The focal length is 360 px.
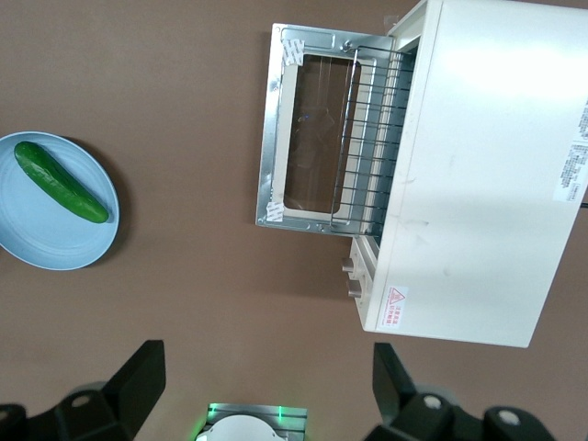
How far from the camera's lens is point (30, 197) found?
0.567 meters

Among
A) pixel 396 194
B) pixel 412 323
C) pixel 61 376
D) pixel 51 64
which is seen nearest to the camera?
pixel 396 194

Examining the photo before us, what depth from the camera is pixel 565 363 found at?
2.206ft

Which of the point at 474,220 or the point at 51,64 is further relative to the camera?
the point at 51,64

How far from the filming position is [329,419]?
71.7 centimetres

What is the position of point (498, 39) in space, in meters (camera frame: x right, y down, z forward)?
(0.182, -0.165, 0.318)

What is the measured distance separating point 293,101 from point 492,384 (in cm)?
65.2

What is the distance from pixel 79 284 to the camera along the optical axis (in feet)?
2.038

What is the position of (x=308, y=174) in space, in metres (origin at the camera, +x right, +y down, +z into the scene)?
(0.016, -0.075, 0.569)

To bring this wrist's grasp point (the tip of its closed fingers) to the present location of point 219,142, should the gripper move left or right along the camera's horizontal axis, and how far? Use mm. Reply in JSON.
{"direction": "left", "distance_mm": 113}

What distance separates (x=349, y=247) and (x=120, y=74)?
1.461ft

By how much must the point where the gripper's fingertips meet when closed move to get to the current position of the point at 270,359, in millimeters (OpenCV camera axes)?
(-43, 211, 517)

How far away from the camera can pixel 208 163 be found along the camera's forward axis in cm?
56.0

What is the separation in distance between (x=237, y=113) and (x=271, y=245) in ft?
0.725

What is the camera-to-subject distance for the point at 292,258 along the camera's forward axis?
611mm

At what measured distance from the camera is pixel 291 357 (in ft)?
2.202

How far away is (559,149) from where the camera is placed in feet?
1.139

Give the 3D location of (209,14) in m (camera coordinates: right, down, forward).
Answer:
(-0.126, -0.293, 0.497)

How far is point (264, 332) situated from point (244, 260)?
0.147m

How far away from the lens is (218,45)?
1.671ft

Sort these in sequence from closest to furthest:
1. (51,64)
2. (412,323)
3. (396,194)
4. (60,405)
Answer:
(60,405), (396,194), (412,323), (51,64)

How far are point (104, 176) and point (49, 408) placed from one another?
509 mm

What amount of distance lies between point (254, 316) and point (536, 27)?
0.562 meters

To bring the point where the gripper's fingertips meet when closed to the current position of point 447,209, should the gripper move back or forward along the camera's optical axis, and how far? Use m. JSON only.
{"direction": "forward", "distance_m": 0.213}

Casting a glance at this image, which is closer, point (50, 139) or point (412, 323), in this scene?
point (412, 323)

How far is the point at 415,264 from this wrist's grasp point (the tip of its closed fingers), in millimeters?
271

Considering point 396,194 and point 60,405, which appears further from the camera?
point 396,194
